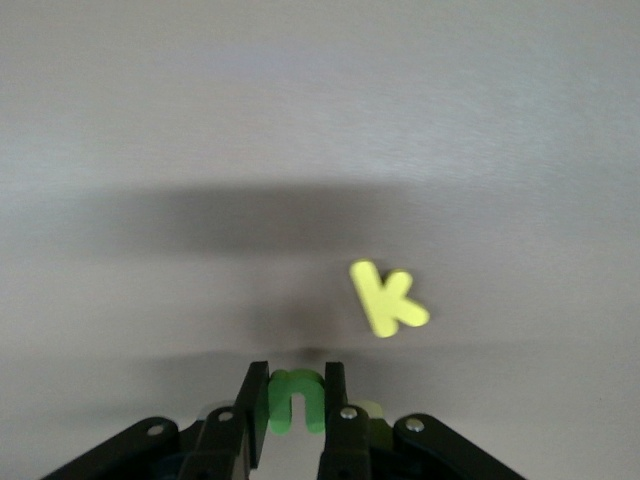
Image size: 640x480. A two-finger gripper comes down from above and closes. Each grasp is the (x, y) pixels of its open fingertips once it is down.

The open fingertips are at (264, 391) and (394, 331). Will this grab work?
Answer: No

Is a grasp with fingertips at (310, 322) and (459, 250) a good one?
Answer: Yes

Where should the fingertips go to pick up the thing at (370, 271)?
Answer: [[337, 309], [434, 271]]

